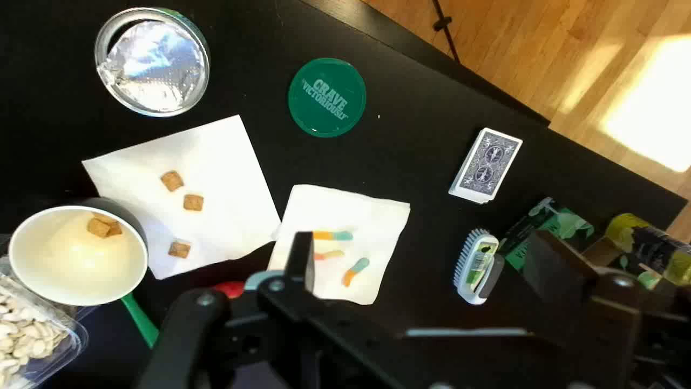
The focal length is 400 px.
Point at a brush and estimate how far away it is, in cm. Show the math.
Location: (478, 267)
Endpoints: (463, 299), (492, 235)
Size in pixels = sqrt((492 - 463)**2 + (299 - 235)**2) = 70 px
True size ~ 10.3 cm
Distance = focal length * true size / size in pixels = 400 * 10.3 / 70 = 58.9 cm
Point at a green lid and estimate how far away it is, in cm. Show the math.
Location: (326, 98)
Endpoints: (326, 58), (326, 138)
Size in pixels = 138 - 58 = 80 px
True size ~ 8.7 cm
Distance = focal length * true size / size in pixels = 400 * 8.7 / 80 = 43.5 cm
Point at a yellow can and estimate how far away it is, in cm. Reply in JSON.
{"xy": [654, 250], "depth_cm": 54.5}
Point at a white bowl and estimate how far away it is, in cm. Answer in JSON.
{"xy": [60, 264], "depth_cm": 40.9}
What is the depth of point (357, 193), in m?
0.504
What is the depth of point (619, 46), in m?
1.347
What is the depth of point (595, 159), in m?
0.587
